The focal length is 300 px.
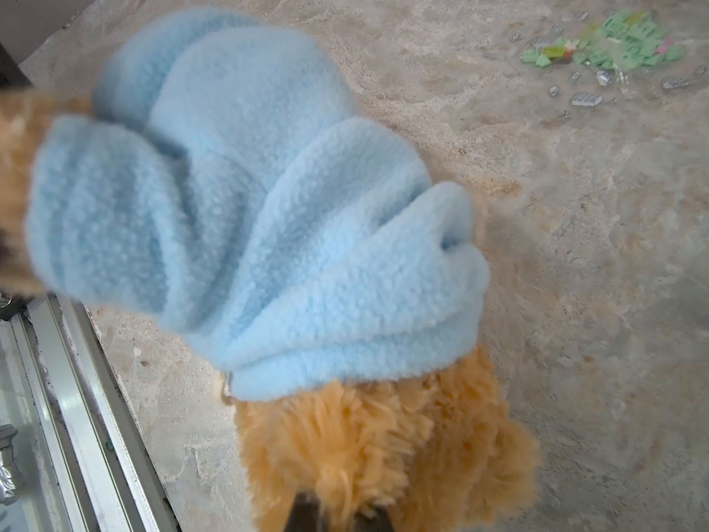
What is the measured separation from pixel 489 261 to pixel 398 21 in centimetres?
23.9

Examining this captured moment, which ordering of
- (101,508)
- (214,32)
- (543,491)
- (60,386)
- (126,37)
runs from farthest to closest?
(126,37) > (60,386) > (101,508) > (543,491) > (214,32)

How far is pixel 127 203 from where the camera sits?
71 mm

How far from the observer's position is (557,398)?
0.606ft

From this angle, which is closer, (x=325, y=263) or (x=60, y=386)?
(x=325, y=263)

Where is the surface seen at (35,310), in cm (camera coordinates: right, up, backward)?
(-30.1, -3.8, -25.4)

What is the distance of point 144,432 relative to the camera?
20.8 centimetres

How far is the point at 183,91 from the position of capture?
0.091 metres

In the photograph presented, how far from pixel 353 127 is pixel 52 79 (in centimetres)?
50.7

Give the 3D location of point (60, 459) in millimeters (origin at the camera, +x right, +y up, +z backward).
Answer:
(-231, -141, -206)

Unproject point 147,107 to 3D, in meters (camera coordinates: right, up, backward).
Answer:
(-0.065, 0.046, -0.092)

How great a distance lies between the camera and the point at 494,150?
246 mm

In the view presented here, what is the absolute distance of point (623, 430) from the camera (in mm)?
176

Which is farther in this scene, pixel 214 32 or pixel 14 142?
pixel 214 32

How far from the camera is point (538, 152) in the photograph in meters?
0.240

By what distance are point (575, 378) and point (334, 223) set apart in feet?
0.610

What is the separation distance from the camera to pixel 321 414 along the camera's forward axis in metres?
0.074

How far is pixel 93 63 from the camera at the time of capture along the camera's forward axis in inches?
14.28

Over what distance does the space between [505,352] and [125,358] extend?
0.947 feet

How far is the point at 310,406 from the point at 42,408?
0.982 ft

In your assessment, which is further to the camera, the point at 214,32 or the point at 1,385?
the point at 1,385

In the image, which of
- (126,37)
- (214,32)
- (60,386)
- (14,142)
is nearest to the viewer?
(14,142)

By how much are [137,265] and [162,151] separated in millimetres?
35
